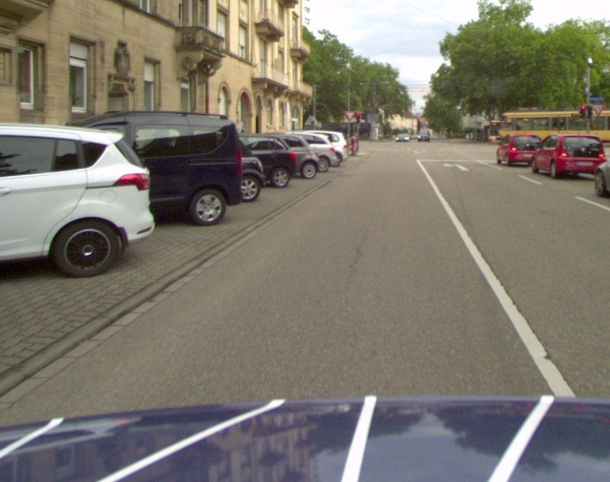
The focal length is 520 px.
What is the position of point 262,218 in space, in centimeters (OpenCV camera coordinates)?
(-76, -47, 1050)

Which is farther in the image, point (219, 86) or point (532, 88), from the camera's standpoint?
point (532, 88)

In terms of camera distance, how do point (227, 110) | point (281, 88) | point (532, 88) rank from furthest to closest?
1. point (532, 88)
2. point (281, 88)
3. point (227, 110)

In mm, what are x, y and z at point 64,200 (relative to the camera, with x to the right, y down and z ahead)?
(-2372, -453, 5635)

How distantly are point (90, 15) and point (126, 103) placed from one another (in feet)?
11.3

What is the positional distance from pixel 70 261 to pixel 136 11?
572 inches

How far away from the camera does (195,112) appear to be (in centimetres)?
2332

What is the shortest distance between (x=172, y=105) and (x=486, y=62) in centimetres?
5510

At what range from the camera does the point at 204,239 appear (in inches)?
337

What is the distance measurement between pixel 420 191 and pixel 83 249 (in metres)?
10.5

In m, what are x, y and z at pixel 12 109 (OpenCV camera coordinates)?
(-6.78, -3.17, 12.91)

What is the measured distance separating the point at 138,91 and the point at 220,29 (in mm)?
9509

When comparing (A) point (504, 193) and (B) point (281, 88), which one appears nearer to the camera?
(A) point (504, 193)

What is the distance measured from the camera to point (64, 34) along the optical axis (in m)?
14.3

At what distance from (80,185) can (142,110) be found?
1394 centimetres

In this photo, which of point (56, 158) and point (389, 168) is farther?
point (389, 168)

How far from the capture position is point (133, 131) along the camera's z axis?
8119 mm

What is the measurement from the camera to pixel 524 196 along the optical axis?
12523mm

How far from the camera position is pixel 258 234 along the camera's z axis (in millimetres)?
9158

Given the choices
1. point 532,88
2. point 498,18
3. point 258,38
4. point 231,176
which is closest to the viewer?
point 231,176

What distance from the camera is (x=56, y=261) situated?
224 inches

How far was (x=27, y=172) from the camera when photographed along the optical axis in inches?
222

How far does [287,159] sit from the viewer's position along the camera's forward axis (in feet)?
47.3
